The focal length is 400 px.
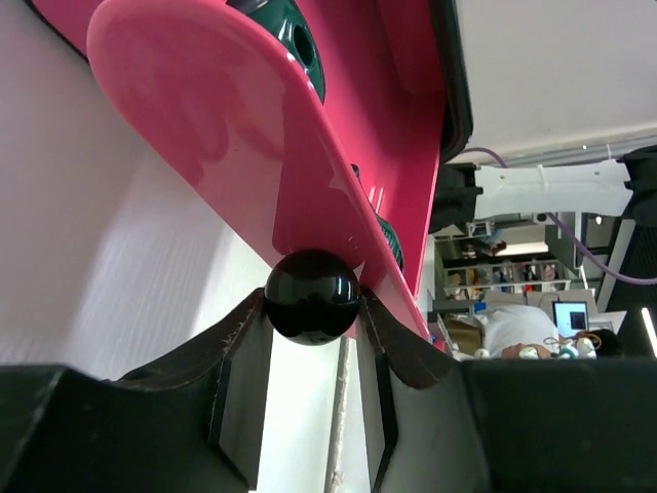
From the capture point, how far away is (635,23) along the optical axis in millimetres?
650

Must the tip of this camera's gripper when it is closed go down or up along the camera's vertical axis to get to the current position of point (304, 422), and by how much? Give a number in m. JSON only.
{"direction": "down", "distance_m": 0.152}

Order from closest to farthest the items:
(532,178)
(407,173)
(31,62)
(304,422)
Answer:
(31,62), (407,173), (304,422), (532,178)

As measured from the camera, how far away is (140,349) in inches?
8.76

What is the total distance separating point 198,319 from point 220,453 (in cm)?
20.2

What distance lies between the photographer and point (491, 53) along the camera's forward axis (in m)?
0.724

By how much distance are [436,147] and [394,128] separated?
0.107ft

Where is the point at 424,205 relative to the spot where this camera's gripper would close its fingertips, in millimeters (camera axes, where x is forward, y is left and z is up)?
(92, -62, 43)

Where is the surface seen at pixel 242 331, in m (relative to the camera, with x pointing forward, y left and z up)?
(0.100, 0.022, -0.021)

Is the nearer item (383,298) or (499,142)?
(383,298)

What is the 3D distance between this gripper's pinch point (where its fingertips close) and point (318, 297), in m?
0.031

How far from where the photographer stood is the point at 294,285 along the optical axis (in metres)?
0.120

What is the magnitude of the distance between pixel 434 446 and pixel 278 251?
0.321 ft

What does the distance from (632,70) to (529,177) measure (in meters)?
0.375

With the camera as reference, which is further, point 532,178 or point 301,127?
point 532,178

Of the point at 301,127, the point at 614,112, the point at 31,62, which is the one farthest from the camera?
the point at 614,112

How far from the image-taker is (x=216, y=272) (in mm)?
289

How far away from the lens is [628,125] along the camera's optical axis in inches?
31.83

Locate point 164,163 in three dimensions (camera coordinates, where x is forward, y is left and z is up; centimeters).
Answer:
(25.4, 10.6, 5.3)

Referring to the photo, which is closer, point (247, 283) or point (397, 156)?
point (397, 156)

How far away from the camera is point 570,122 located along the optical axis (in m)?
0.822

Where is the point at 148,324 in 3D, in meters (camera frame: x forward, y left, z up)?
(0.229, 0.106, -0.044)

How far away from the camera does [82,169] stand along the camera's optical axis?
7.94 inches

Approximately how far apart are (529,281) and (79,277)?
592.4 centimetres

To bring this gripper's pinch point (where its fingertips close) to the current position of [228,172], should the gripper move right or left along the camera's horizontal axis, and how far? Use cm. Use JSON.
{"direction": "left", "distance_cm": 2.3}

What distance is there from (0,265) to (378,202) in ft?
0.613

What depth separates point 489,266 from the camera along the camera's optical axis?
5.605 meters
